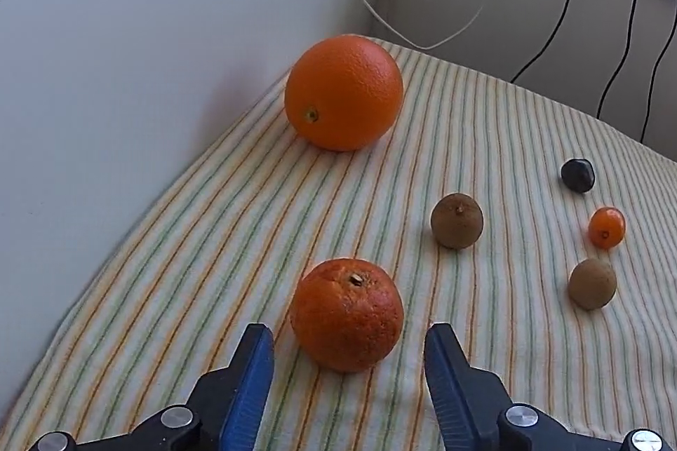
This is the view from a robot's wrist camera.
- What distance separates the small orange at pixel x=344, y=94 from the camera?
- Close to 0.212 meters.
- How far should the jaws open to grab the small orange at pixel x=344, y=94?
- It's about 0.062 meters across.
